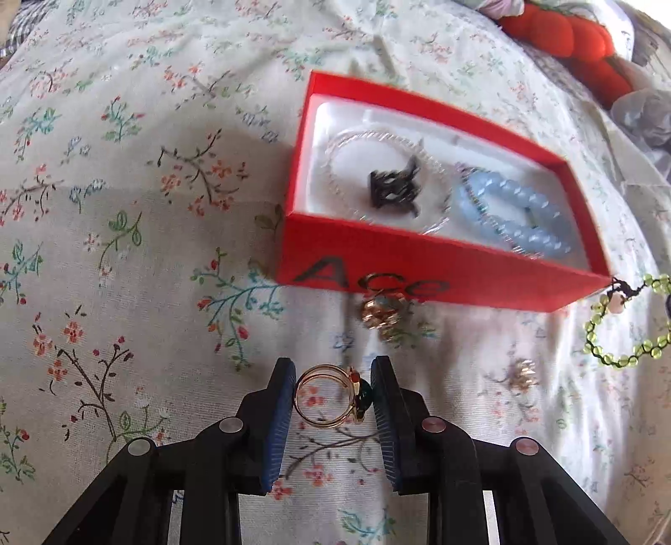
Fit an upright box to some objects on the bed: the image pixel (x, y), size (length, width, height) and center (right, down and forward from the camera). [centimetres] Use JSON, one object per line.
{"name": "red box", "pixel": [317, 252], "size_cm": [17.8, 9.8, 6.4], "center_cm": [6.6, -3.6, 15.1]}

